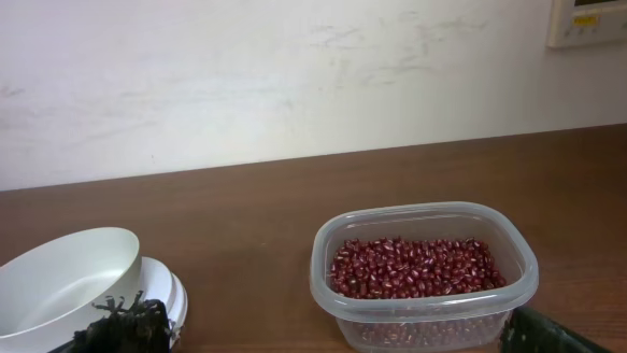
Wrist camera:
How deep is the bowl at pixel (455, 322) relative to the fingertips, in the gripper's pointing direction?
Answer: ~0.110 m
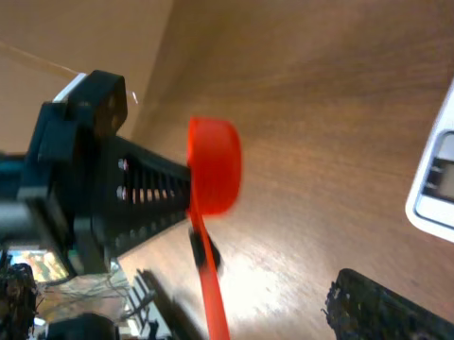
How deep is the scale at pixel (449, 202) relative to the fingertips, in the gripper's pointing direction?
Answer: ~0.084 m
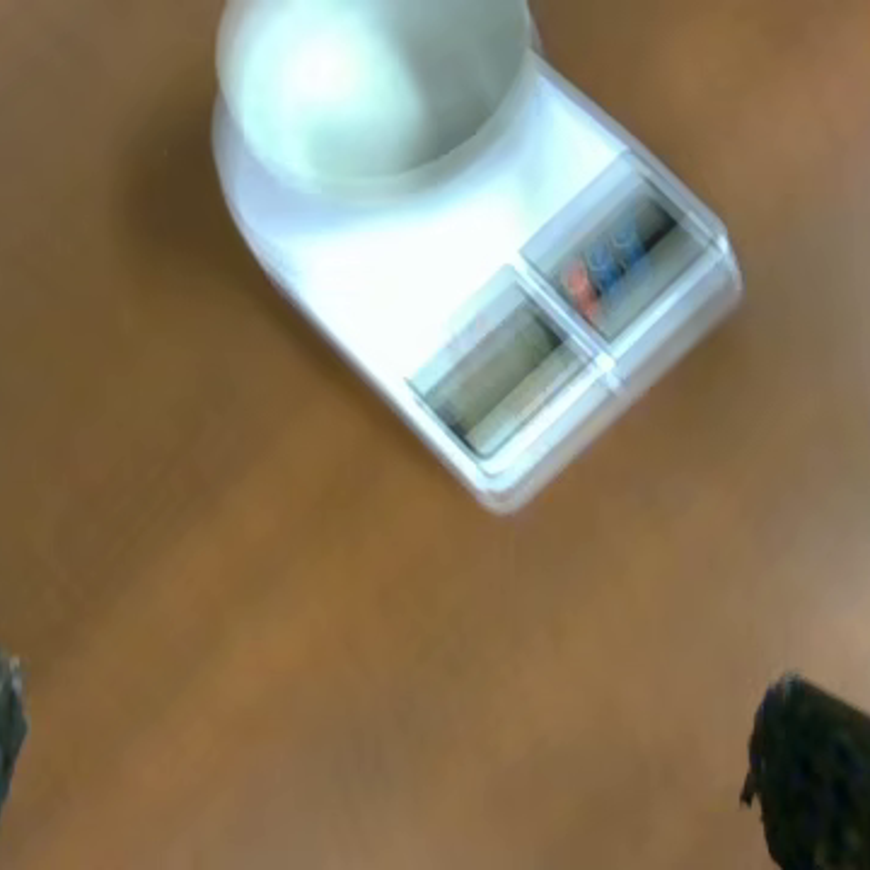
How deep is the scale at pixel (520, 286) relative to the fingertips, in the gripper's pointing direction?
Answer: ~0.263 m
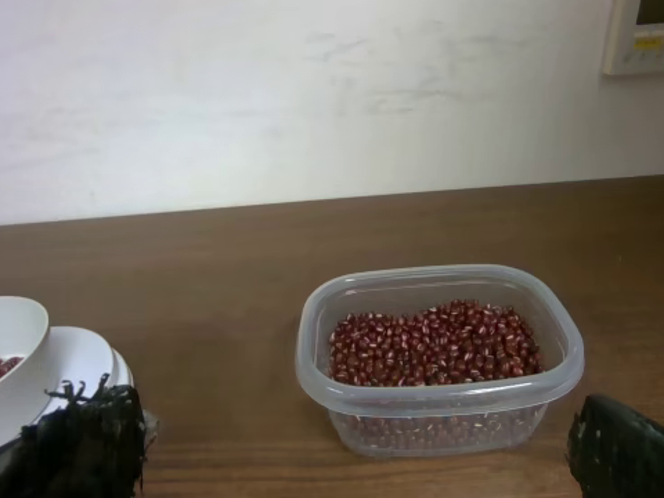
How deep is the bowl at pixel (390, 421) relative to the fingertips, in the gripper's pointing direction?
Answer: ~0.110 m
